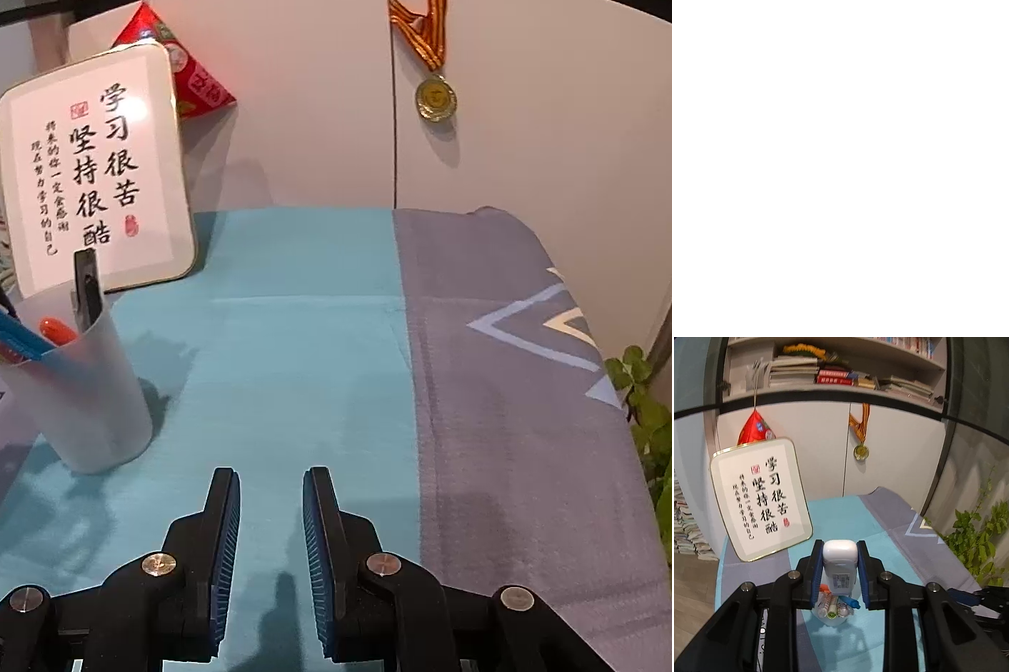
Quick one: the medal at x=436, y=97 nearer the lens than the cup at x=85, y=394? (Y/N) -> N.
How far does the framed calligraphy sign at x=96, y=176 lie from the point of view of this shot? Measure in centimeters. No need to be exact. Write numbers in words. -> Thirty-four centimetres.
The surface at x=407, y=14 is how far from the camera? Measure in centimeters. No need to be exact. Write numbers in words. -> Forty-five centimetres.
Please tell me whether the red pouch at x=199, y=79 or the surface at x=51, y=394 is farther from the camera. -> The red pouch at x=199, y=79.
